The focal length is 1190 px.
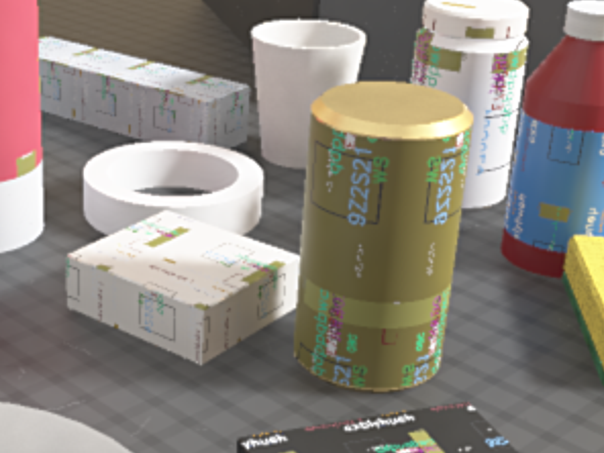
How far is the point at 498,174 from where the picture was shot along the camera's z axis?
0.708 meters

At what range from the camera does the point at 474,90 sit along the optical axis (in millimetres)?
679

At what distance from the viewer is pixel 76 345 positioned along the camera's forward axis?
539mm

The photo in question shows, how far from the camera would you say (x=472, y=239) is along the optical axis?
0.680 metres

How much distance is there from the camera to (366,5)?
33.64 inches

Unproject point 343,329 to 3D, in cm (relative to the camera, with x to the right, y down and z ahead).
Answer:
(1.7, 4.4, 50.7)

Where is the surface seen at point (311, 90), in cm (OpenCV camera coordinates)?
(0.5, -8.3, 73.9)

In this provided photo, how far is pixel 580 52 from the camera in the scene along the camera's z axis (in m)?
0.609

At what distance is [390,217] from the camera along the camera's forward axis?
1.586 feet

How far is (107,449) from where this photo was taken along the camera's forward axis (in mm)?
440
